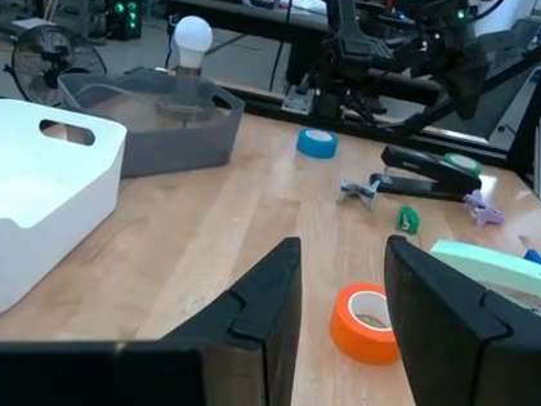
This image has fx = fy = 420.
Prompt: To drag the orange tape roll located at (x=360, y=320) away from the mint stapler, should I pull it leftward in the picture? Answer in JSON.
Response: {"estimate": "yes"}

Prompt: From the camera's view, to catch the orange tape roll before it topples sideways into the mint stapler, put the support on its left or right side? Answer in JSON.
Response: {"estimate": "right"}

